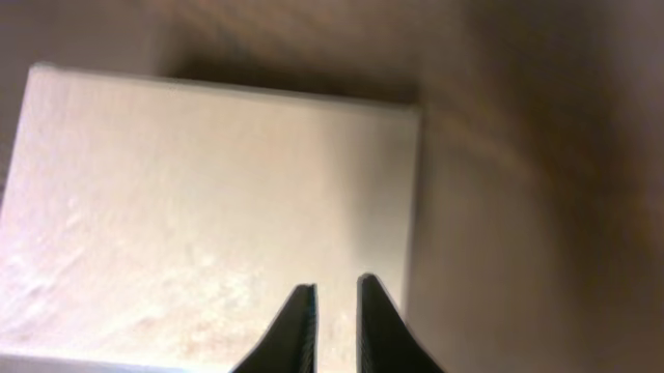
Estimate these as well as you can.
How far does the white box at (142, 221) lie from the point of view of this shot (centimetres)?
About 17.3cm.
